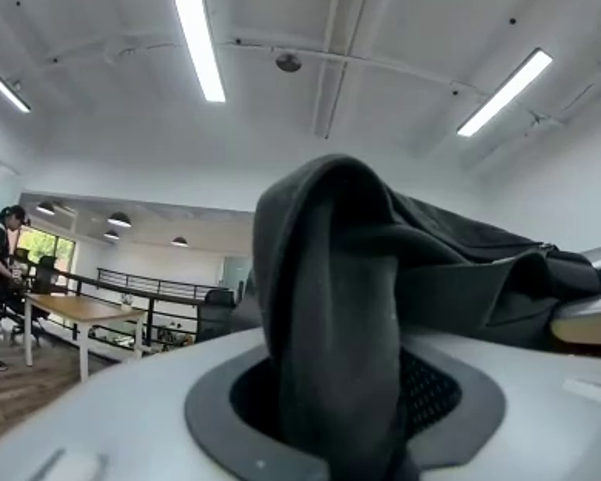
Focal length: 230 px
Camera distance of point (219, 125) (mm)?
Point (219, 125) is at a depth of 3179 millimeters.
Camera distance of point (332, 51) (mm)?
Point (332, 51) is at a depth of 1919 millimeters.
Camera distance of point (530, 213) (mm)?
Point (530, 213) is at a depth of 2353 millimeters.
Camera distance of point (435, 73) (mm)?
Point (435, 73) is at a depth of 1891 millimeters.
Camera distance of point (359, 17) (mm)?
Point (359, 17) is at a depth of 1424 millimeters.
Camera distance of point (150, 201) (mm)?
Point (150, 201) is at a depth of 2939 millimeters.
